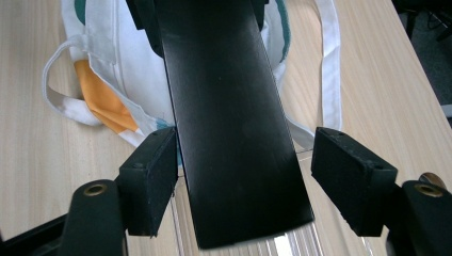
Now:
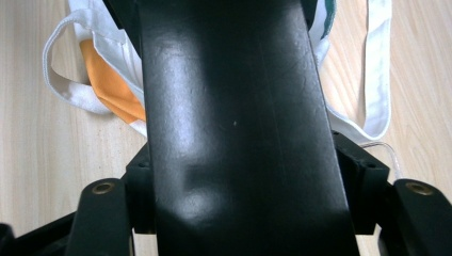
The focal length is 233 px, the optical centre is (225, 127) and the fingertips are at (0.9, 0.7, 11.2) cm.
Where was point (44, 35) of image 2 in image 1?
[38, 55]
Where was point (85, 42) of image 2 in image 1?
[80, 62]
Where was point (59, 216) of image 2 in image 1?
[48, 220]
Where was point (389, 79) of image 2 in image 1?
[340, 94]
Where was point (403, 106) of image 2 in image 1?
[353, 117]
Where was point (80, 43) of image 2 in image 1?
[74, 63]
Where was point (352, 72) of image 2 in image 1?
[311, 89]
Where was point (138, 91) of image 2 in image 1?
[130, 104]
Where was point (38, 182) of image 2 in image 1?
[29, 190]
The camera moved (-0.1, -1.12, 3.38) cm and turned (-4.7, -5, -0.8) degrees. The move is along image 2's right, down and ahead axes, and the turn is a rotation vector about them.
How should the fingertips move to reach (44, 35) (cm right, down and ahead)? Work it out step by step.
Same point in image 1: (38, 55)
Lens distortion: small
With the camera's turn undone = (38, 55) rotated by (4.7, 5, 0.8) degrees = (66, 36)
Parallax in x = 66 - 44 = 22 px
Pixels from centre = 66 - 225 = -159 px
Depth = (focal length * move right - pixels from centre * move ahead) / parallax = (233 * (-0.1) - (-159) * 3.38) / 22 = (-23.3 - (-537.42)) / 22 = 514.12 / 22 = 23.4 cm
Right of the camera: about -18.5 cm
Down from the camera: about -9.4 cm
From the fingertips = (right, down, depth) - fingertips = (-18.5, -9.4, 23.4) - (0.9, 0.7, 11.2) = (-19.4, -10.1, 12.2) cm
Is that point where the fingertips would close? no
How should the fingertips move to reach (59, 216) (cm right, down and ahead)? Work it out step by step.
Same point in image 1: (48, 220)
Lens distortion: small
With the camera's turn undone = (48, 220) rotated by (4.7, 5, 0.8) degrees = (81, 192)
Parallax in y = 192 - 216 = -24 px
Pixels from centre = 192 - 127 = 65 px
Depth = (focal length * move down - pixels from centre * move ahead) / parallax = (233 * (-1.12) - 65 * 3.38) / (-24) = (-260.96 - 219.7) / (-24) = -480.66 / (-24) = 20.0 cm
Right of the camera: about -14.5 cm
Down from the camera: about 7.7 cm
From the fingertips = (right, down, depth) - fingertips = (-14.5, 7.7, 20.0) - (0.9, 0.7, 11.2) = (-15.4, 7.0, 8.8) cm
Is that point where the fingertips would close? no
